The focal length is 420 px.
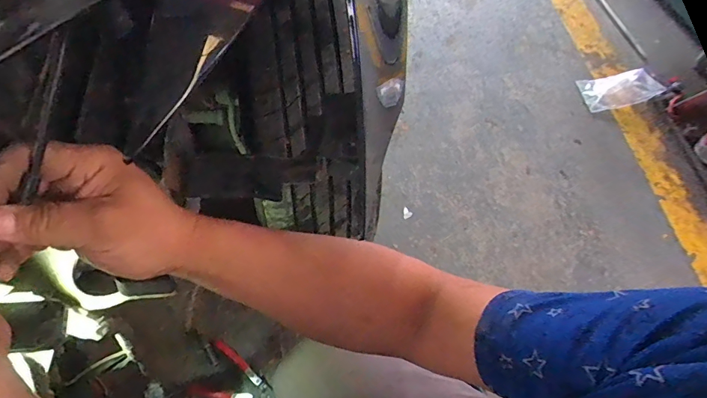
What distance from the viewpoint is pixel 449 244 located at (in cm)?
96.8

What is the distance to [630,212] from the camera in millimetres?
1082

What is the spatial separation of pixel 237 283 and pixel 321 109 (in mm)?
281

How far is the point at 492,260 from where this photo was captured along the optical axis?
968mm

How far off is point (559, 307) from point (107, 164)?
314 millimetres

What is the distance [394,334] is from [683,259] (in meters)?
1.023

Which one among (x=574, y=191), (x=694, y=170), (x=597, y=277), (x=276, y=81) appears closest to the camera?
(x=276, y=81)

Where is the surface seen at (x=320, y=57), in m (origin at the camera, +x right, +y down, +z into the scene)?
(-0.040, -0.174, 0.509)

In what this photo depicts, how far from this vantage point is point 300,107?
0.518m

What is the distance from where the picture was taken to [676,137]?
1227mm

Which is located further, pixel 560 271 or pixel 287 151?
pixel 560 271

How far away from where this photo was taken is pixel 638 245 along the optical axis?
1022 mm

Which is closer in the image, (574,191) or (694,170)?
(574,191)

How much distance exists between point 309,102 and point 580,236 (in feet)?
2.684

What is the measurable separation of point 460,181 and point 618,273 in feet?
1.402

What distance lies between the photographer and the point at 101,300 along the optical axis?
1.248 feet

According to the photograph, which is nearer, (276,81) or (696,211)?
(276,81)

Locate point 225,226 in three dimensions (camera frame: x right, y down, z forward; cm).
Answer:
(-9.7, 2.0, 31.3)

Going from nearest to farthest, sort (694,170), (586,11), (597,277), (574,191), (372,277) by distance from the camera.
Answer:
1. (372,277)
2. (597,277)
3. (574,191)
4. (694,170)
5. (586,11)

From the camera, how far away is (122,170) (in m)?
0.268

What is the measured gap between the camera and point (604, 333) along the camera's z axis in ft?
0.832

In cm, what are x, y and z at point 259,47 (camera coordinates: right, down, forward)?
(-11.5, -18.6, 50.9)

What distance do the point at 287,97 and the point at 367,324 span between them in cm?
29.9
